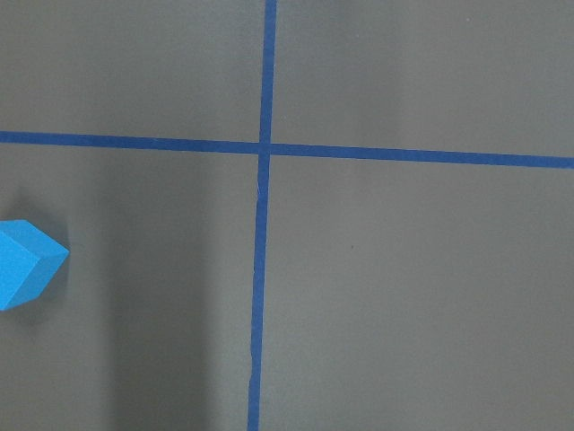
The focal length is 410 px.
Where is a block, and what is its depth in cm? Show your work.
Position in the image: (30, 256)
Opposite edges: (34, 226), (34, 298)
Span in the image = 298 - 226 = 72 px
Physical span ≈ 6.0 cm
Depth = focal length × physical span / span in the image = 410 × 6.0 / 72 = 34.2 cm
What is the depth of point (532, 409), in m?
0.39
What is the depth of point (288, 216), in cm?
37.2
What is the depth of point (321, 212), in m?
0.37
